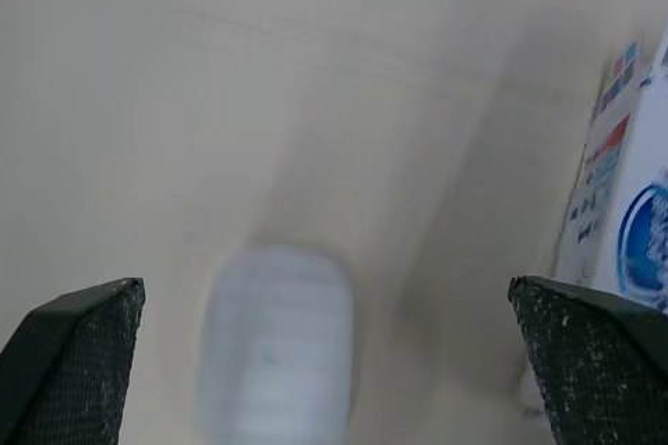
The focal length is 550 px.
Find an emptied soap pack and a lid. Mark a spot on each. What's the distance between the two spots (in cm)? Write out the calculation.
Emptied soap pack: pixel (663, 229), depth: about 13.9 cm
Lid: pixel (275, 359), depth: about 14.7 cm
Offset in the image plane: about 10.6 cm
Depth offset = 14.7 - 13.9 = 0.8 cm
Straight-line distance = sqrt(offset in the image plane^2 + depth offset^2) = sqrt(10.6^2 + 0.8^2) = 10.6 cm
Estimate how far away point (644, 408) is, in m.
0.064
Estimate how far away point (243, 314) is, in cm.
15.2
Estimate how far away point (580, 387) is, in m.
0.078
